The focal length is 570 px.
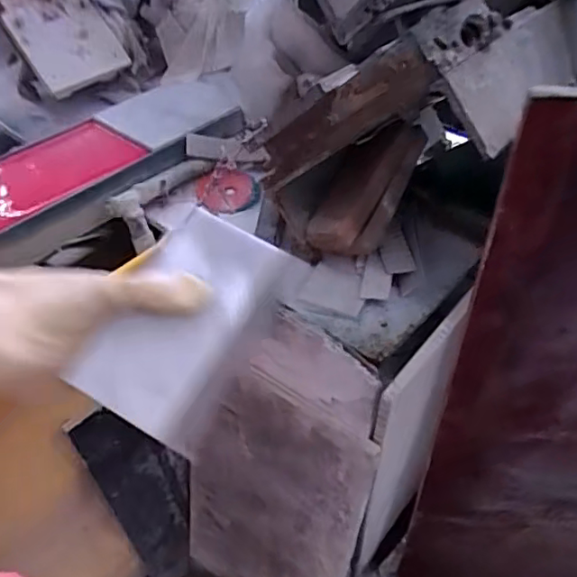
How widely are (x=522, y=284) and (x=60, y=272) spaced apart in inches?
17.26

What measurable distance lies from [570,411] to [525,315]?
170mm

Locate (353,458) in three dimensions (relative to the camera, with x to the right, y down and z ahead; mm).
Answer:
(78, 203, 684)

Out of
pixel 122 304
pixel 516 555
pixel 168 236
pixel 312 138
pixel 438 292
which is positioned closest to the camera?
pixel 122 304

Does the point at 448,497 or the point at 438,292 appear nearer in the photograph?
the point at 438,292

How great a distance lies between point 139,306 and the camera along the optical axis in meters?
0.376

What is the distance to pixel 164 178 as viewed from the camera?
73.9 cm

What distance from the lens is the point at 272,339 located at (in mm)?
667

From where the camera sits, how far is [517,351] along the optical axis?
64.0 centimetres

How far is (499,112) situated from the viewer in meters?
0.503

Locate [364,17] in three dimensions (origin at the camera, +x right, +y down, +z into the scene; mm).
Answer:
(86, -306, 646)

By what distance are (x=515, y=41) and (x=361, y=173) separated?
0.213 m

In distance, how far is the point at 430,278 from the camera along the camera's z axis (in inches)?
26.97

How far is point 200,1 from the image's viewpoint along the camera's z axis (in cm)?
81.3

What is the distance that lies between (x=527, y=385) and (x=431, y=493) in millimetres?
271

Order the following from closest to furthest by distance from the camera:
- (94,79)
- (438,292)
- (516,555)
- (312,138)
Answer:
(312,138), (438,292), (94,79), (516,555)

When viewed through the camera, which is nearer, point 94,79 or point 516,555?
point 94,79

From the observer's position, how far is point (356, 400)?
2.145 ft

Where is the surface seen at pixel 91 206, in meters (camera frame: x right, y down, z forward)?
(-0.243, -0.102, 0.706)

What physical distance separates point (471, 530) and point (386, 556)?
25.8 centimetres

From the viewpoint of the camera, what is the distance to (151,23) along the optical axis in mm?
859

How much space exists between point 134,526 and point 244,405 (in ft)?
1.099

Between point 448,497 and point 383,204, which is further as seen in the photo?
point 448,497
